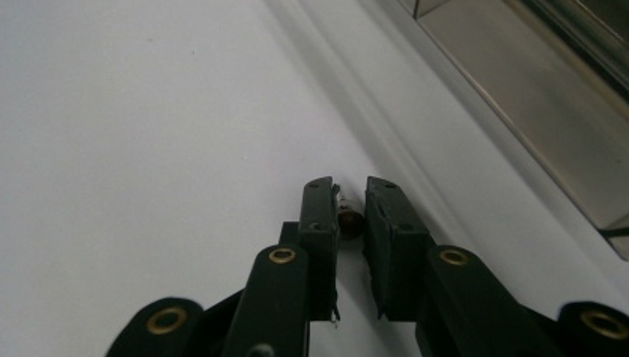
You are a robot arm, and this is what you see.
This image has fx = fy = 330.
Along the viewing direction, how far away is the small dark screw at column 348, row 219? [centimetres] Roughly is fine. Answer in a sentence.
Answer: From where the picture was taken, the small dark screw at column 348, row 219 is about 9 cm away.
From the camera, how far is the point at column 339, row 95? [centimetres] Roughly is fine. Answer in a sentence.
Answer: From where the picture was taken, the point at column 339, row 95 is about 13 cm away.
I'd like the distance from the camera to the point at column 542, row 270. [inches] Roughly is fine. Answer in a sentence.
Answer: The camera is separated from the point at column 542, row 270 by 4 in.
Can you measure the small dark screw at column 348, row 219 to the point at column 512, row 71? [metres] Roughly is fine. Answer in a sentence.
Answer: The distance separating the small dark screw at column 348, row 219 and the point at column 512, row 71 is roughly 0.05 m.
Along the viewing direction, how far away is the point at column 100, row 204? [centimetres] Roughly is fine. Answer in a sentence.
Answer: Seen from the camera, the point at column 100, row 204 lies at a depth of 13 cm.
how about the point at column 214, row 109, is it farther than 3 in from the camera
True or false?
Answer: true
